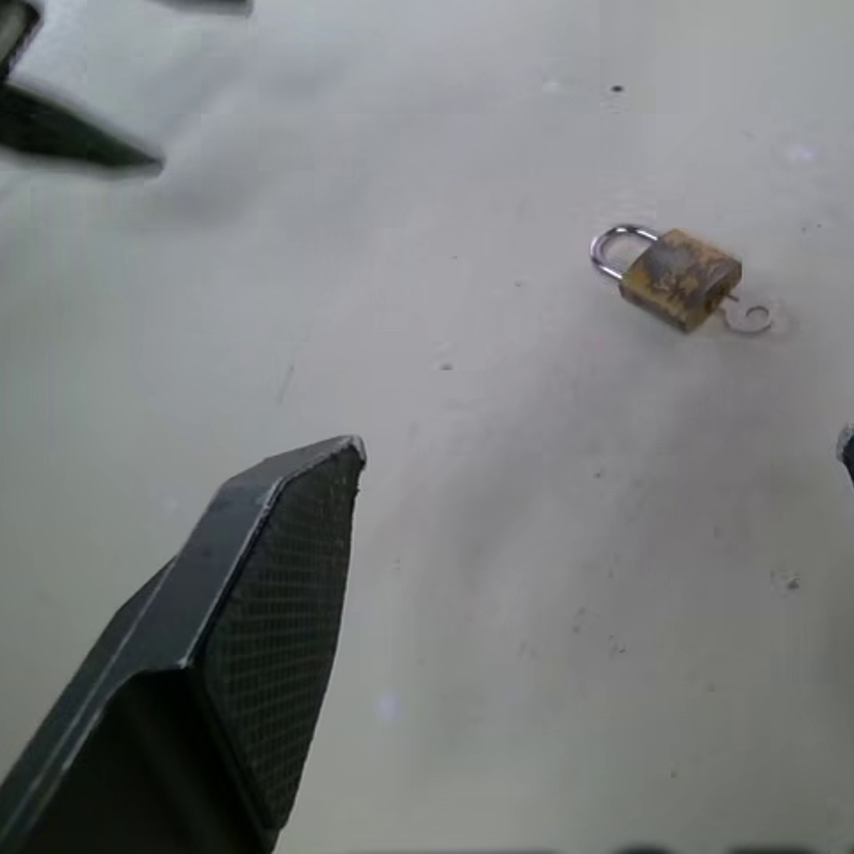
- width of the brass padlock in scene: 2.1 cm
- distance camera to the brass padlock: 15.6 cm
